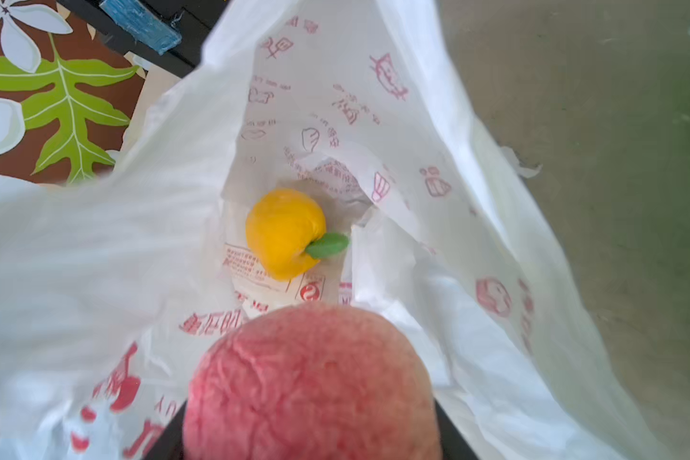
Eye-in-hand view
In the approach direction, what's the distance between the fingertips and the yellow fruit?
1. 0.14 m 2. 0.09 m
1
